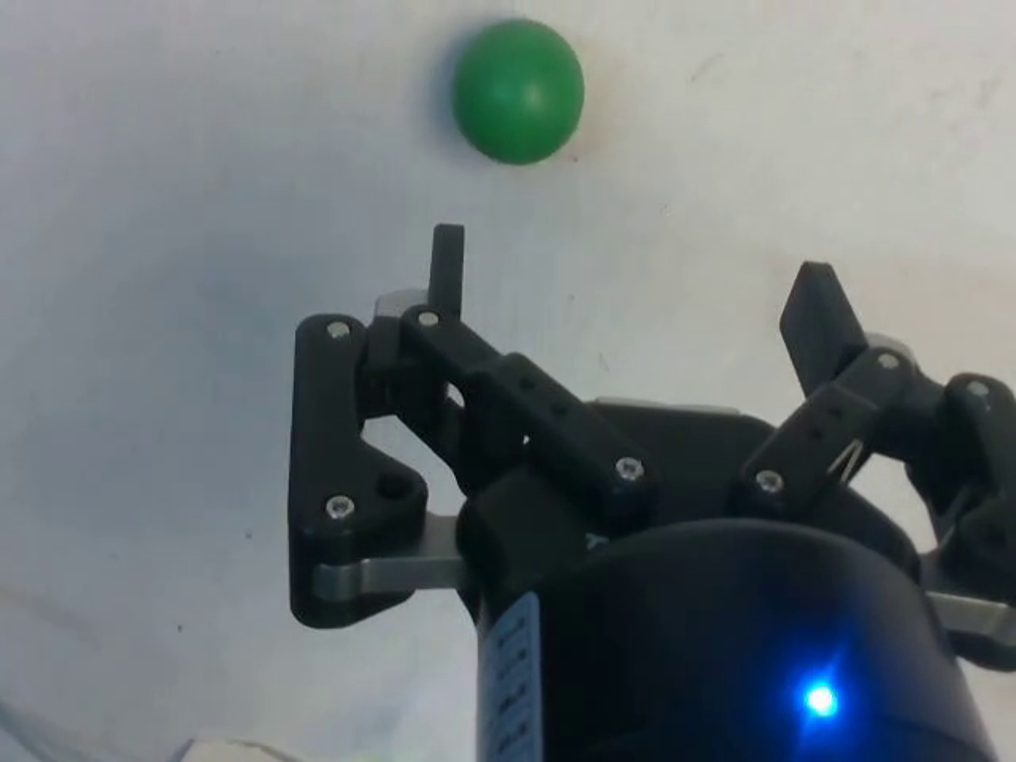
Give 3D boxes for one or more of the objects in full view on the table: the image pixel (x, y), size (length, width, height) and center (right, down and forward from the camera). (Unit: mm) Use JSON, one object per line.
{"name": "green ball", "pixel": [518, 92], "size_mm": [40, 38, 39], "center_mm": [3, -96, 313]}

